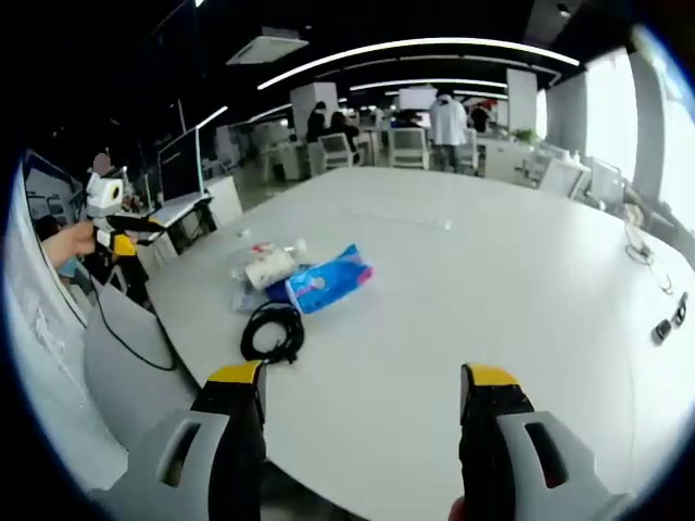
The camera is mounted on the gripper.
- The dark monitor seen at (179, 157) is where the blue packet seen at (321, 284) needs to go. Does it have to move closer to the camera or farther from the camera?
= farther
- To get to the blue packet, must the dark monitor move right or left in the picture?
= right
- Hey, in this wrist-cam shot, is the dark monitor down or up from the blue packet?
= up
